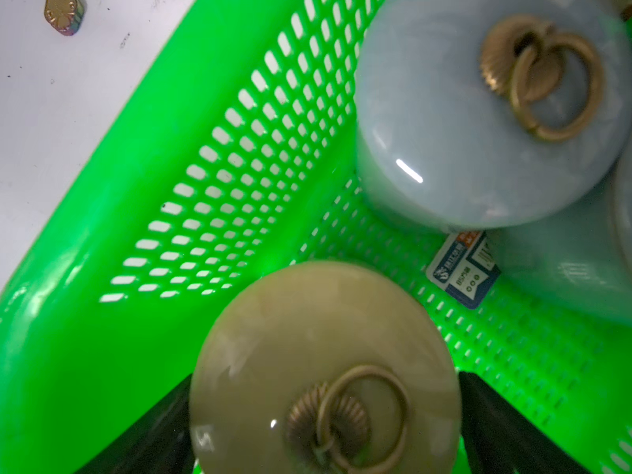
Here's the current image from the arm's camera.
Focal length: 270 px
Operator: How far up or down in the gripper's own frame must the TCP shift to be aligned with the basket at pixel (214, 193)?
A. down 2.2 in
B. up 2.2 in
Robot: B.
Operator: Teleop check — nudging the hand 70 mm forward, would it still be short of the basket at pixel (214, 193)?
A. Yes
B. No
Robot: B.
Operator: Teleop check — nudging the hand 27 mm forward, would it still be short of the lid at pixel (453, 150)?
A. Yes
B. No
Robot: B.
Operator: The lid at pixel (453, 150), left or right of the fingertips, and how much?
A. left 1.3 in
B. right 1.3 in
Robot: B.
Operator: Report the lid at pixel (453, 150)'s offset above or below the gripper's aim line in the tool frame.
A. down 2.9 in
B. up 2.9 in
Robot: B.
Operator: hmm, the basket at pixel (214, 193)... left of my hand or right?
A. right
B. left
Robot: B.
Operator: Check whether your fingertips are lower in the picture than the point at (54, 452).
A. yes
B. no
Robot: B.
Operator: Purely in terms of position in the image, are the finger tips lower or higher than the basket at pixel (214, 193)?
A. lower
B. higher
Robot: A.
